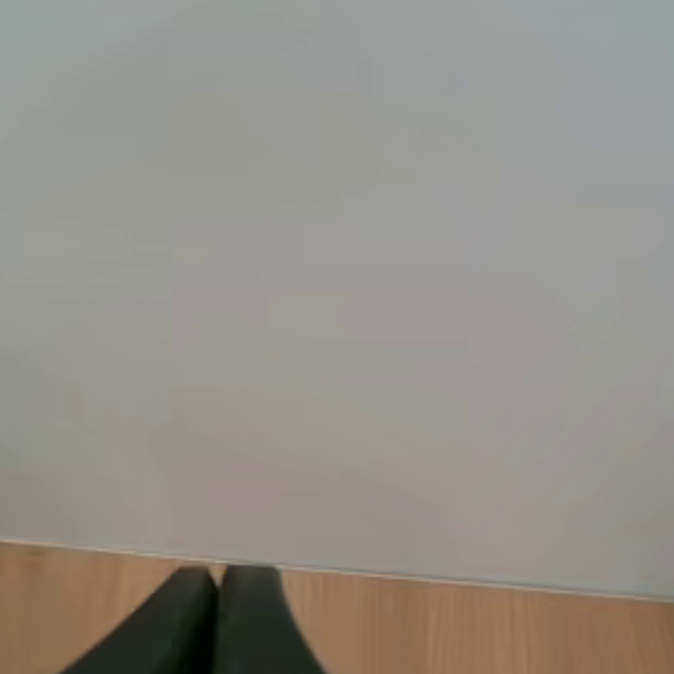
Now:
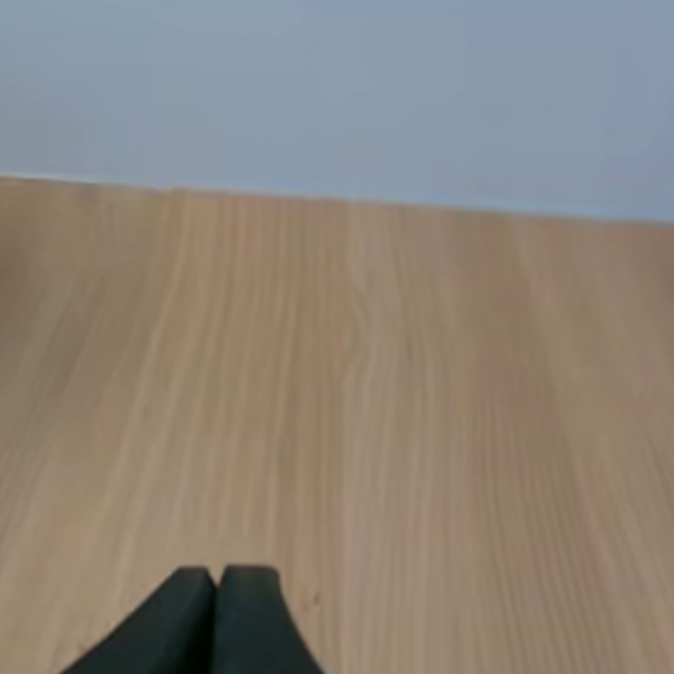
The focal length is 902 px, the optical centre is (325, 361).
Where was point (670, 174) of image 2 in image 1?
[567, 581]
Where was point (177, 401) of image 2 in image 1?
out of view
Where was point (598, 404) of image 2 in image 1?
out of view
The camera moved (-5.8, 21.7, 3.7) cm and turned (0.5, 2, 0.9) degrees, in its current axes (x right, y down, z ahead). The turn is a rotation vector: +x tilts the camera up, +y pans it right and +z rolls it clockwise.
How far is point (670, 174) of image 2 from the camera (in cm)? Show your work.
Match in image 1: (567, 581)
Lens distortion: small
Without the rotation = (567, 581) rotated by (-0.5, -2, -0.9) degrees = (537, 584)
Parallax in y = 584 − 174 = 410 px
Pixels from centre = 584 − 361 = 223 px
Depth = (focal length × move down − pixels from centre × move ahead) ÷ parallax = (902 × 21.7 − 223 × 3.7) ÷ 410 = (19573.4 − 825.1) ÷ 410 = 18748.3 ÷ 410 = 45.7 cm
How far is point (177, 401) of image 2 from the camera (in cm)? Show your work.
Match in image 1: out of view, so can't triangulate
Depth by eye ≈ 31.8 cm
